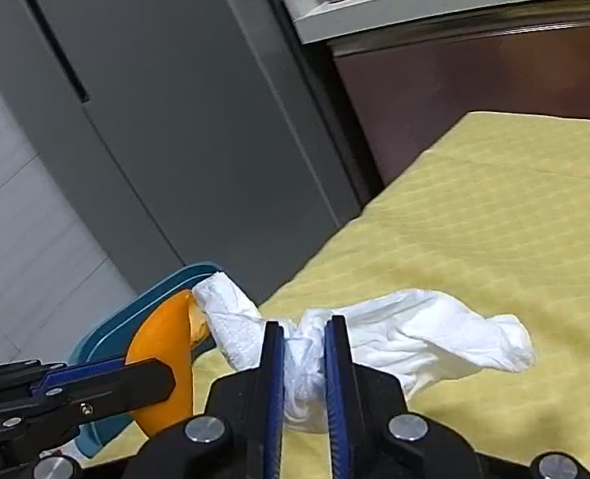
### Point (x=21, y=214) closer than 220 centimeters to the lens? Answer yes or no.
Yes

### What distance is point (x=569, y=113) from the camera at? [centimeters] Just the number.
51.8

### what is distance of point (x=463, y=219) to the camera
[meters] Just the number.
0.298

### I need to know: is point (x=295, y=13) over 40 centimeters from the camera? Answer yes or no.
Yes

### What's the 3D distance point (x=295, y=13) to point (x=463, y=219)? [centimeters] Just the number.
46.5

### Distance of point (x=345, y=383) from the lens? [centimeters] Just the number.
9.6

